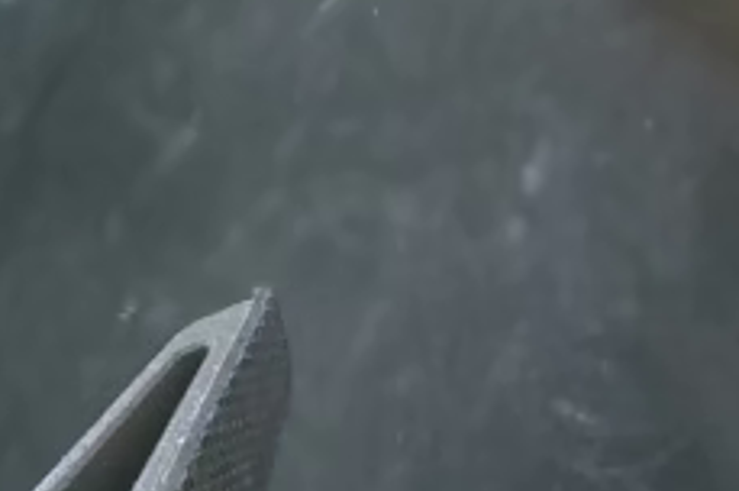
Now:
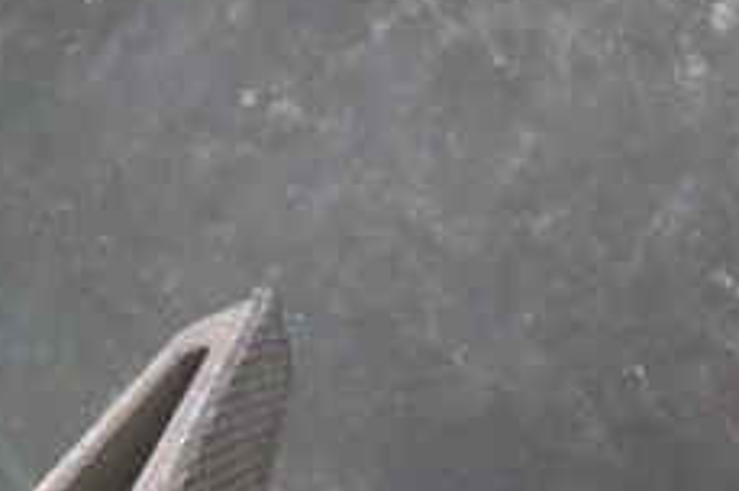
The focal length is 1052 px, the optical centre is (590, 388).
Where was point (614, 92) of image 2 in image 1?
[447, 258]
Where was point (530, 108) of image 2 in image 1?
[377, 283]
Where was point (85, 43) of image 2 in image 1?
out of view
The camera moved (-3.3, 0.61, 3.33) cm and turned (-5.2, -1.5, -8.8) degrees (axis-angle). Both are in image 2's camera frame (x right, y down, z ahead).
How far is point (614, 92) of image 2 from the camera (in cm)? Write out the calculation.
Match in image 1: (447, 258)
Lens distortion: small
Without the rotation = (447, 258) rotated by (5.2, 1.5, 8.8) degrees = (502, 142)
Disparity in x = 502 - 614 = -112 px
Pixels from centre = 502 - 590 = -88 px
Depth = (focal length * move right - pixels from centre * move ahead) / disparity = (1052 * (-3.3) - (-88) * 3.33) / (-112) = (-3471.6 - (-293.04)) / (-112) = -3178.56 / (-112) = 28.4 cm
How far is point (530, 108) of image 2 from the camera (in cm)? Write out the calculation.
Match in image 1: (377, 283)
Lens distortion: small
Without the rotation = (377, 283) rotated by (5.2, 1.5, 8.8) degrees = (429, 157)
Disparity in x = 429 - 530 = -101 px
Pixels from centre = 429 - 590 = -161 px
Depth = (focal length * move right - pixels from centre * move ahead) / disparity = (1052 * (-3.3) - (-161) * 3.33) / (-101) = (-3471.6 - (-536.13)) / (-101) = -2935.47 / (-101) = 29.1 cm
